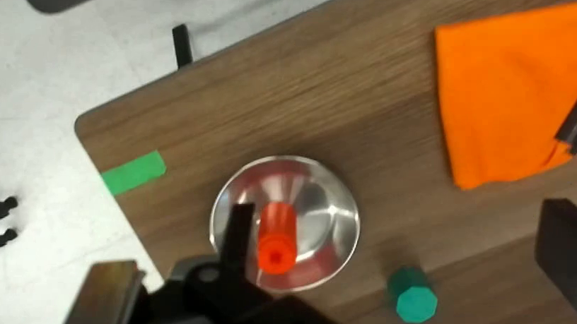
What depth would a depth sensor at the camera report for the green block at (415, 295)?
481 mm
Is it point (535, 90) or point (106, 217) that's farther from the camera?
point (106, 217)
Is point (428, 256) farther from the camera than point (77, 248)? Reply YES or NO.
NO
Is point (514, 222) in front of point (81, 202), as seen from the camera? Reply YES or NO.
YES
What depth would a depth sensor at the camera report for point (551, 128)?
457 mm
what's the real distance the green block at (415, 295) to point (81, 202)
990 mm
